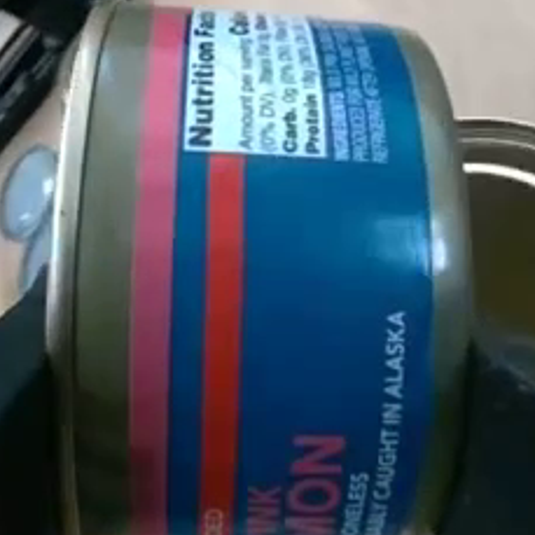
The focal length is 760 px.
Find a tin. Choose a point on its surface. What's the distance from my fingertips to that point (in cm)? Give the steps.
Where the fingertips would meet: at (238, 309), depth ~ 10.9 cm
Tin: at (260, 253), depth ~ 8.0 cm
Forward = object depth - fingertip depth = 8.0 - 10.9 = -2.9 cm
Right of the fingertips ~ 0.0 cm
Down from the fingertips ~ -1.1 cm
Total distance = sqrt(forward**2 + right**2 + down**2) = sqrt((-2.9)**2 + 0.0**2 + (-1.1)**2) = 3.1 cm
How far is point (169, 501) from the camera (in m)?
0.083
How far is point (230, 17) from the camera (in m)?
0.102
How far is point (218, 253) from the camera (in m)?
0.080
